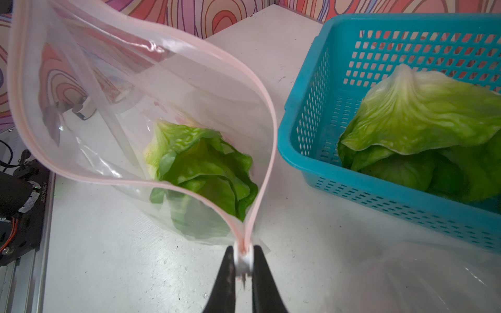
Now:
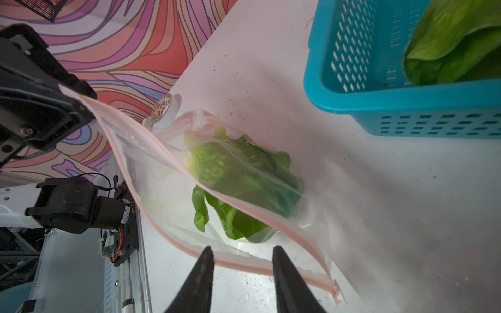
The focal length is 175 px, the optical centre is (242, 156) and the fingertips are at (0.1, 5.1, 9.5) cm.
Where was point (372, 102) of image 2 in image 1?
[315, 167]
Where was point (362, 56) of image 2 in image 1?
[314, 125]
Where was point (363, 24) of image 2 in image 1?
[319, 103]
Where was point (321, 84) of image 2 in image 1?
[288, 142]
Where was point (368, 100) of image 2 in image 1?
[313, 165]
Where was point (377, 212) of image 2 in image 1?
[302, 246]
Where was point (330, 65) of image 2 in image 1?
[296, 128]
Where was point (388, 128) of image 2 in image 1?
[320, 185]
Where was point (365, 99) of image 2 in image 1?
[312, 164]
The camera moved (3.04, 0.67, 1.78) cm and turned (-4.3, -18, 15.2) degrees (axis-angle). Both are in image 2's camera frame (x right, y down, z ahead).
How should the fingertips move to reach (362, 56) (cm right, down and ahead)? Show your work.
In image 1: (314, 125)
Lens distortion: small, but non-square pixels can throw off triangulation
Depth by eye ≈ 19.7 cm
Right of the camera ≈ 13.6 cm
Down from the camera ≈ -10.5 cm
From the fingertips = (right, down, depth) - fingertips = (13.6, -10.5, 19.7) - (0.1, 5.1, 9.5) = (13.5, -15.6, 10.2) cm
Would closing now pinch that exact spot? no
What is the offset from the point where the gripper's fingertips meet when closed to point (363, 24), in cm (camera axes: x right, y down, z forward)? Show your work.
In image 1: (319, 103)
Lens distortion: small, but non-square pixels can throw off triangulation
Depth by eye ≈ 19.9 cm
Right of the camera ≈ 13.8 cm
Down from the camera ≈ -14.0 cm
From the fingertips = (right, down, depth) - fingertips = (13.8, -14.0, 19.9) - (0.1, 5.1, 9.5) = (13.7, -19.1, 10.4) cm
Would closing now pinch that exact spot? no
